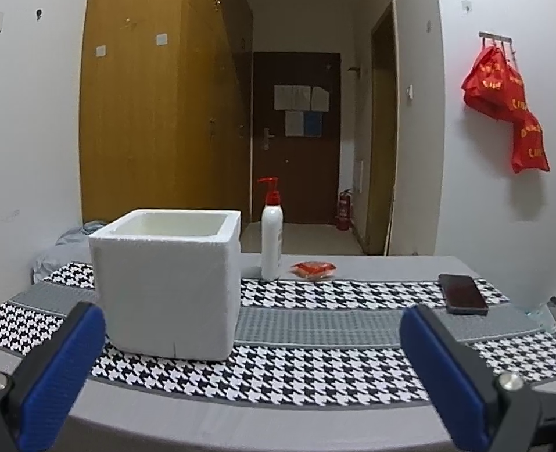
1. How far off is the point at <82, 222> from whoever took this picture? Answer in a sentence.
The z-distance from the camera to the point at <82, 222> is 1.78 m.
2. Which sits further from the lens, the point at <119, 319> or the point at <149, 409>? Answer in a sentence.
Of the point at <149, 409> and the point at <119, 319>, the one farther from the camera is the point at <119, 319>.
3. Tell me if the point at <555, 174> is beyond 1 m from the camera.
yes
